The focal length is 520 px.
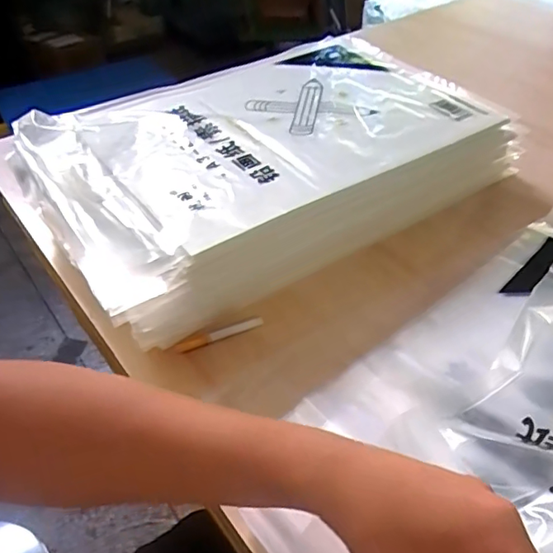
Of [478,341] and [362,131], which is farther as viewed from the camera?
[362,131]

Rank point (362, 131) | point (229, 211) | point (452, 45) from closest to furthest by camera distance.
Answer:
point (229, 211)
point (362, 131)
point (452, 45)

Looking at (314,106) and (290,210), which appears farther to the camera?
(314,106)

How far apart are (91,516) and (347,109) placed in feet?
3.222

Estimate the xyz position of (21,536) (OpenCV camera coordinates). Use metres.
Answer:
(-0.645, 0.655, 1.288)

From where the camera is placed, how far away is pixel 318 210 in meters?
0.502

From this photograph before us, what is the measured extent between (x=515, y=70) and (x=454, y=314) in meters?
1.058

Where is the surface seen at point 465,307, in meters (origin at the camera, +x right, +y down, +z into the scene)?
(0.186, 0.031, 0.514)

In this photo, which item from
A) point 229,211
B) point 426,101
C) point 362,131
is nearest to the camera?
point 229,211

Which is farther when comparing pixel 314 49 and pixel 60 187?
pixel 314 49

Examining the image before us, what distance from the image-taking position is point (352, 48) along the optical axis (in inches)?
30.03

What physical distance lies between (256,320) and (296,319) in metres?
0.039

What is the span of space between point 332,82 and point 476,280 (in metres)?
0.318

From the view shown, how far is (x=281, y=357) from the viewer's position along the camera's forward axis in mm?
466

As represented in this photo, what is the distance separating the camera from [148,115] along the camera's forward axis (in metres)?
0.609

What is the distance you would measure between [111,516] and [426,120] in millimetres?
1001

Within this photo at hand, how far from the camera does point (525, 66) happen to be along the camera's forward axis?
4.360ft

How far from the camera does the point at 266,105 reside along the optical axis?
641 millimetres

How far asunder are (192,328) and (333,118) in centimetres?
29.9

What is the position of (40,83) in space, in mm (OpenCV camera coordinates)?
(-838, -681, 1897)

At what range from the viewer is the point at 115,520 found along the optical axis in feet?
3.626

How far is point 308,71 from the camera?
2.330 ft

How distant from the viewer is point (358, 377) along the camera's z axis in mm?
450
